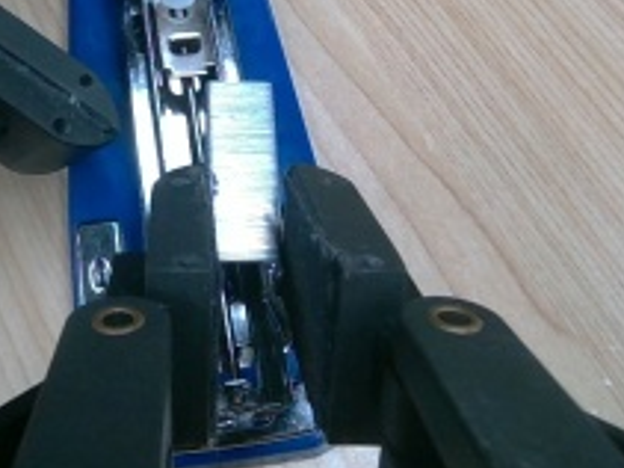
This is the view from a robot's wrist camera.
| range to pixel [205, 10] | 13.0 cm |
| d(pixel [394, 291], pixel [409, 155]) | 9.4 cm |
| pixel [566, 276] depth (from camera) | 16.3 cm |
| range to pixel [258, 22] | 15.7 cm |
